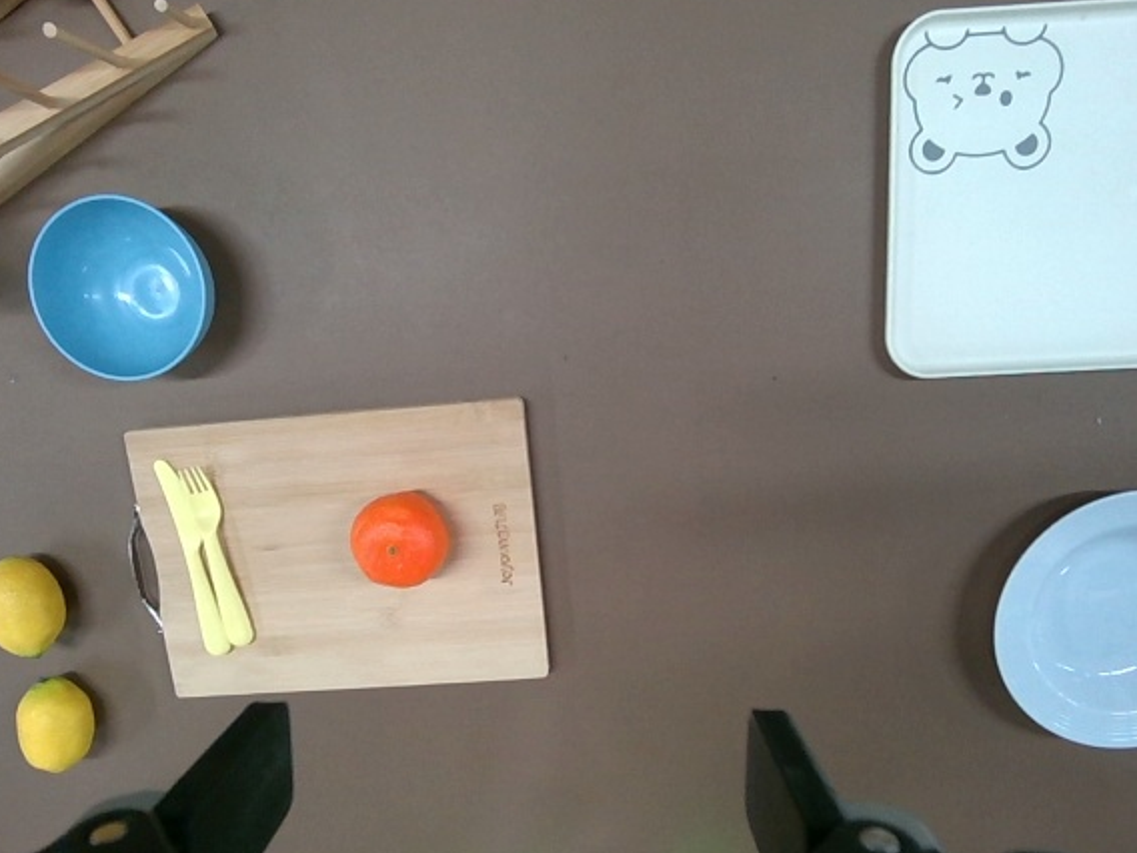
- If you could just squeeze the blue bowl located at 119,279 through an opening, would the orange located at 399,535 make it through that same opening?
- Yes.
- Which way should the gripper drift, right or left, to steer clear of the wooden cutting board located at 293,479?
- Right.
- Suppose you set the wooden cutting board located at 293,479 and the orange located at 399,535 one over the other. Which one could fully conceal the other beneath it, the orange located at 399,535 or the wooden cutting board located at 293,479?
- The wooden cutting board.
